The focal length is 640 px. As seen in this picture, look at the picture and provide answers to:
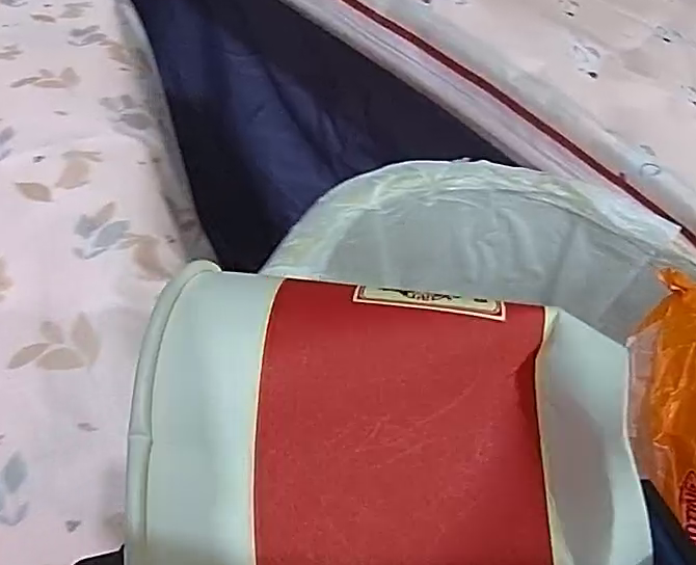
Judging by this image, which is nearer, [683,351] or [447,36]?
[683,351]

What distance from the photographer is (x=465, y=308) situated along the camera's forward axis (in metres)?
0.111

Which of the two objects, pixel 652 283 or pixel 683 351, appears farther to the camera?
pixel 652 283

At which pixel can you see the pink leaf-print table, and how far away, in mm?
(5, 224), 229 mm

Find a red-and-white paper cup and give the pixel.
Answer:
[379, 504]

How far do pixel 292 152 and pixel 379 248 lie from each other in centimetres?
42.2

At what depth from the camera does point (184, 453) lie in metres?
0.095

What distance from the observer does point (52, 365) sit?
19.8 cm

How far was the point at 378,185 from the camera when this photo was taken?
0.256 meters

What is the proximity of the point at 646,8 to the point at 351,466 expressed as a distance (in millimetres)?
468

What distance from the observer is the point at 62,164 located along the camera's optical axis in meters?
0.250

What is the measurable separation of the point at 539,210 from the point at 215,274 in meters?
0.212

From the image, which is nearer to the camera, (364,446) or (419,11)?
(364,446)

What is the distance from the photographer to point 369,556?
0.295ft

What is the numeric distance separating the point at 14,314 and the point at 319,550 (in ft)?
0.547

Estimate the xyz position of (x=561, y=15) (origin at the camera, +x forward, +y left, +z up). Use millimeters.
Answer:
(371, -134, 174)

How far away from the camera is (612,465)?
91mm

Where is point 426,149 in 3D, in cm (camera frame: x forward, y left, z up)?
(53.9, -6.6, 11.5)

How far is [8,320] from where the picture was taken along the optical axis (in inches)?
8.09
